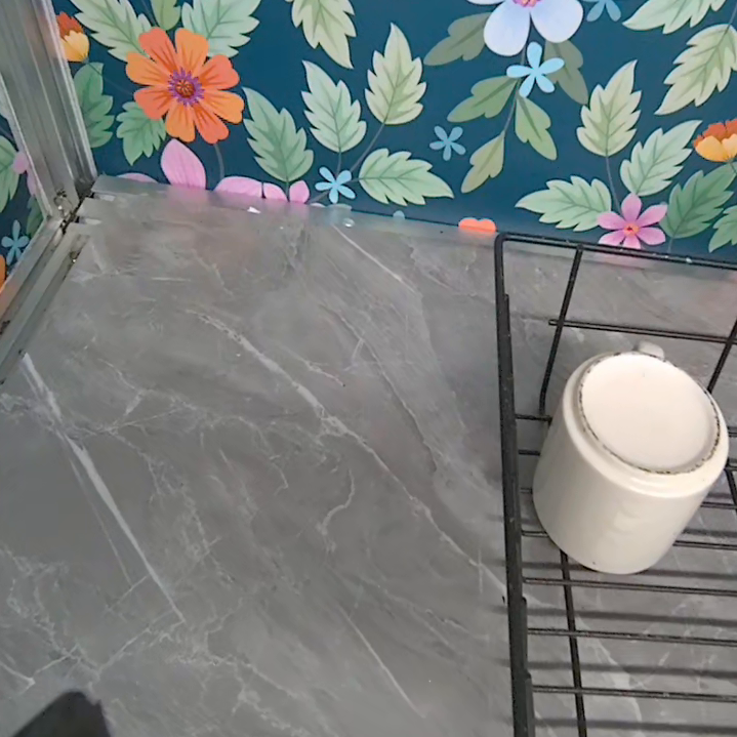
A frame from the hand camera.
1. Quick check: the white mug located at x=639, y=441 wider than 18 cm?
no
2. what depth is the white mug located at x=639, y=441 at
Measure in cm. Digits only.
32.8
